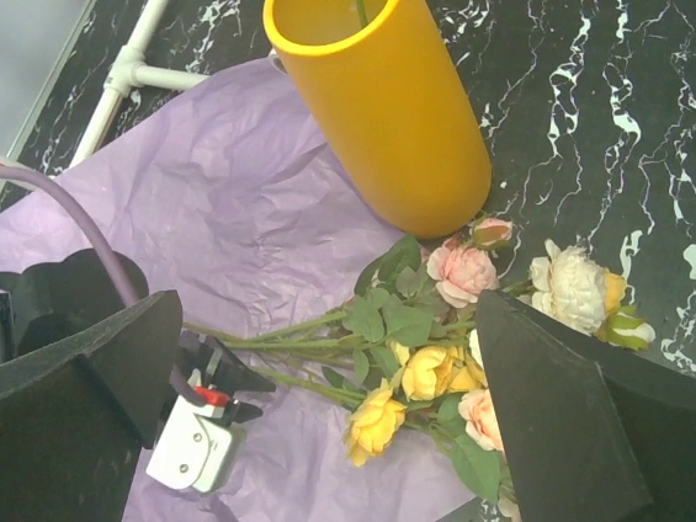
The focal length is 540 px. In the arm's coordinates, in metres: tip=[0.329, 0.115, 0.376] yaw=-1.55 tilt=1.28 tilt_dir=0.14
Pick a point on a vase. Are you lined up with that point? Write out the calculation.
Vase: at (375, 79)
Spot straight below the gripper: (465, 392)
Error right in the image ≈ -0.008 m
Error up in the image ≈ 0.156 m
Image right, in the arm's axes = (cos(yaw), sin(yaw)) = (cos(-1.55), sin(-1.55)) = (0.021, -1.000)
Image up, in the arm's axes = (-sin(yaw), cos(yaw)) = (1.000, 0.021)
Move = error right × image right + error up × image up = -0.008 × (0.021, -1.000) + 0.156 × (1.000, 0.021) = (0.156, 0.011) m
Goal = tip + move = (0.329, 0.115) + (0.156, 0.011) = (0.485, 0.126) m
Length of the move = √(0.156² + 0.011²) = 0.156 m
Lined up (within 0.02 m)? 0.156 ≥ 0.02, so no
